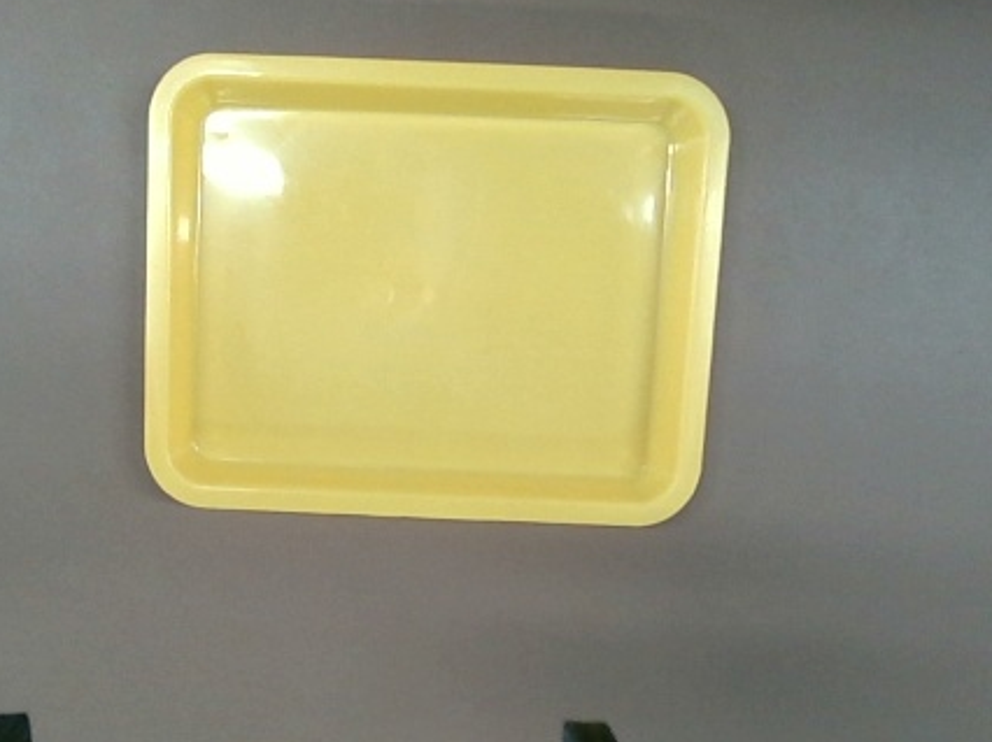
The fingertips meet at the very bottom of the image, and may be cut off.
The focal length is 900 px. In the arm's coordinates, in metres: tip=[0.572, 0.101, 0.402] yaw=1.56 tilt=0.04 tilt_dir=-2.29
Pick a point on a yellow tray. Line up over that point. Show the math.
Yellow tray: pixel (434, 275)
Where the gripper would land: (360, 448)
Error right in the picture ≈ 0.047 m
Error up in the picture ≈ 0.107 m
Picture right, in the arm's axes = (cos(yaw), sin(yaw)) = (cos(1.56), sin(1.56)) = (0.011, 1.000)
Picture up, in the arm's axes = (-sin(yaw), cos(yaw)) = (-1.000, 0.011)
Move = error right × picture right + error up × picture up = 0.047 × (0.011, 1.000) + 0.107 × (-1.000, 0.011) = (-0.106, 0.048) m
Goal = tip + move = (0.572, 0.101) + (-0.106, 0.048) = (0.466, 0.149) m
Length of the move = √((-0.106)² + 0.048²) = 0.116 m
Already lined up (within 0.02 m)? 0.116 ≥ 0.02, so no
